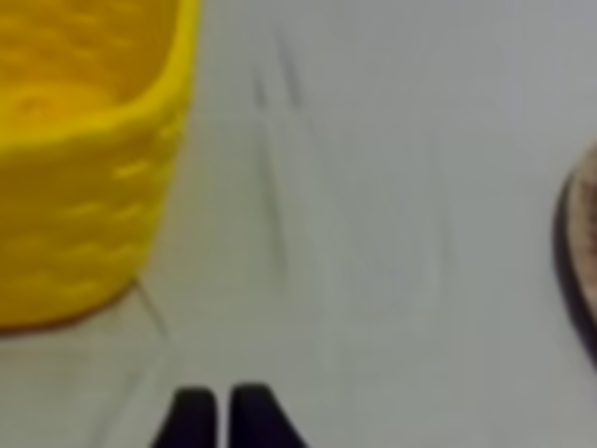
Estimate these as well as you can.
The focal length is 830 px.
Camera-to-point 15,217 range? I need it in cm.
Estimated at 31.5 cm.

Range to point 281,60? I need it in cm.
Maybe 58.7 cm.

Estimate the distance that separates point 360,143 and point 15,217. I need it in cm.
Estimated: 25.5 cm.

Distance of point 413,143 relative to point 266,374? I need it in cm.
Somewhere around 21.0 cm.

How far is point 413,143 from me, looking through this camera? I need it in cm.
Around 51.7 cm.

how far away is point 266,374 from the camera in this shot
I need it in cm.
36.8 cm from the camera.

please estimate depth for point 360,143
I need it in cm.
Approximately 51.5 cm.

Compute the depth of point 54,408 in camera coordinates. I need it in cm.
Maybe 34.5 cm.

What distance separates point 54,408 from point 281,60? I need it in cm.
Best guess: 32.8 cm.

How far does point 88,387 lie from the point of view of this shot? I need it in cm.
About 35.5 cm from the camera.

